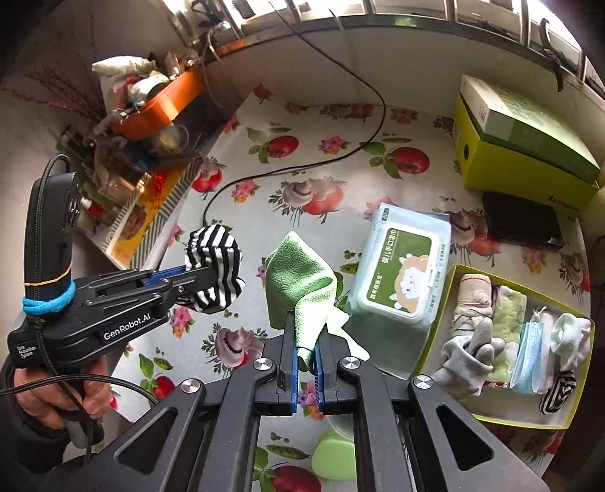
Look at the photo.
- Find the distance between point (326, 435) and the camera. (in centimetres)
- It's roughly 18.3 centimetres from the lens.
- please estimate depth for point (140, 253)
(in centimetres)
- 41.6 centimetres from the camera.
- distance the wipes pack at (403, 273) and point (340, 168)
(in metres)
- Approximately 0.232 metres.
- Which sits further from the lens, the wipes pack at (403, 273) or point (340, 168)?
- That's point (340, 168).
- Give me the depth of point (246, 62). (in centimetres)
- That's 37.7 centimetres.
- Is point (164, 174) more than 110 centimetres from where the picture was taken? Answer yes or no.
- No.
